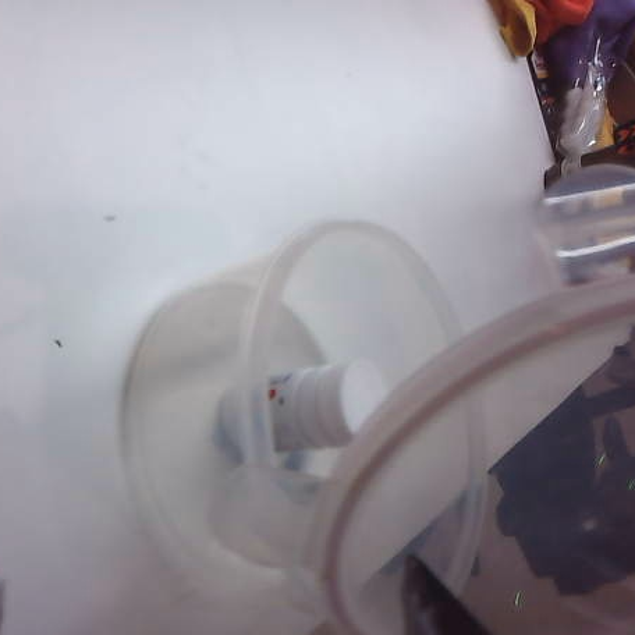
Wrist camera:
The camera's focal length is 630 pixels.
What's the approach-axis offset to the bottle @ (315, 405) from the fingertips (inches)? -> around 5.4 inches
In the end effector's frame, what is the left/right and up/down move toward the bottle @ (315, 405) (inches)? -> 1.2 inches to the right, 2.5 inches down
